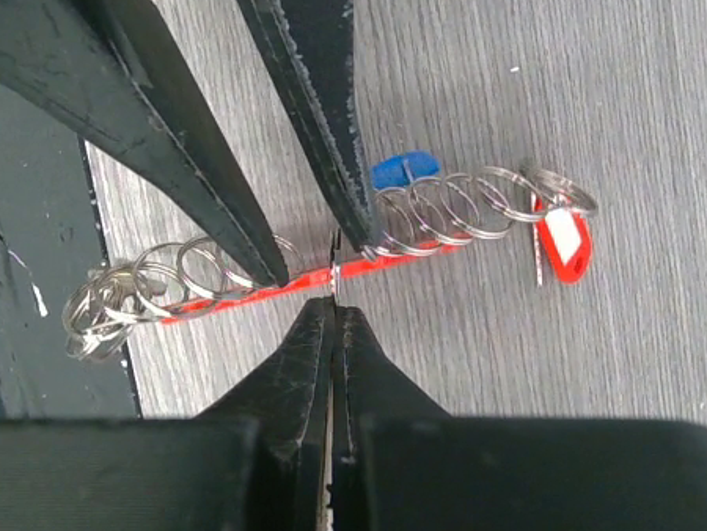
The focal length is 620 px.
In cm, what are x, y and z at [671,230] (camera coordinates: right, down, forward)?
(12.8, -1.4, 24.9)

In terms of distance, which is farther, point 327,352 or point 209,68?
point 209,68

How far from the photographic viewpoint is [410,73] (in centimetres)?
23.7

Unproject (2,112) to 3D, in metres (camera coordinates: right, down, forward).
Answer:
(-0.139, -0.060, 0.236)

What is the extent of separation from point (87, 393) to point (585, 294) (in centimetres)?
21.0

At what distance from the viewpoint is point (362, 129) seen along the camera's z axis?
24.0 centimetres

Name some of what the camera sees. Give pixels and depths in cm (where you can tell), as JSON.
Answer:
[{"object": "thin silvery ring", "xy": [333, 278]}, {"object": "keyring", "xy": [233, 296]}, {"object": "blue key", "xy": [402, 170], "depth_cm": 22.9}, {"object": "red key", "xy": [561, 245]}]

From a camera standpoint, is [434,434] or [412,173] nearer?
[434,434]

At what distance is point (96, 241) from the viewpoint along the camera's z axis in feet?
0.806

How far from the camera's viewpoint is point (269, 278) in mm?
132

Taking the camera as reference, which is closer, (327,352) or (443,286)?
(327,352)

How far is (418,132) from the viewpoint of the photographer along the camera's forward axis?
0.789 ft

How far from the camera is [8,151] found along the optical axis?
0.239m

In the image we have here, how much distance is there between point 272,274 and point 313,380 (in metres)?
0.041

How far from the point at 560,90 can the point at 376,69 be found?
0.072 m

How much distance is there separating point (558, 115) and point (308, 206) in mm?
105

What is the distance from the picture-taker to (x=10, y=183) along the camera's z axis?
24.1 centimetres

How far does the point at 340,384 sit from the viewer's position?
3.71 inches
